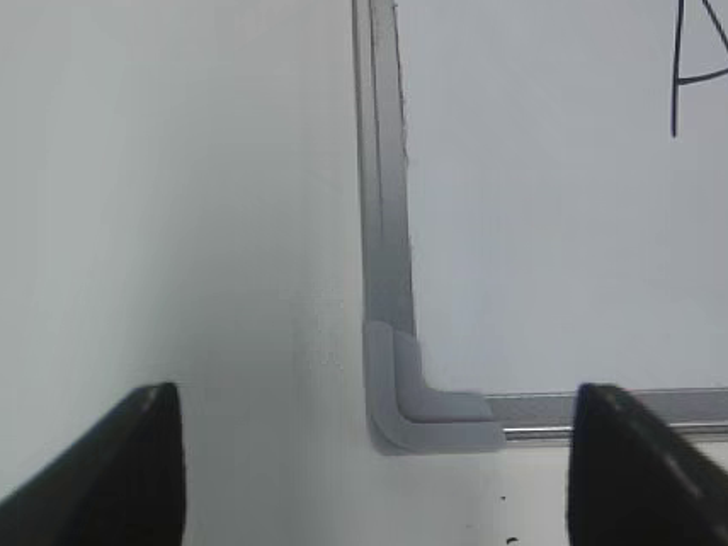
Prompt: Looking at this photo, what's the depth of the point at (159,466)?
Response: Roughly 0.108 m

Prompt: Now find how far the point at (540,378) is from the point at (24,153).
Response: Roughly 0.229 m

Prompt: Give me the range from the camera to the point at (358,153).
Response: Roughly 0.343 m

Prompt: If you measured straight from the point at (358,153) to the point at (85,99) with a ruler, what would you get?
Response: Roughly 0.121 m

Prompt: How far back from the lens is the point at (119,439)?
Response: Roughly 0.099 m

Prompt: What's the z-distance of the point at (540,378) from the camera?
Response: Roughly 0.312 m

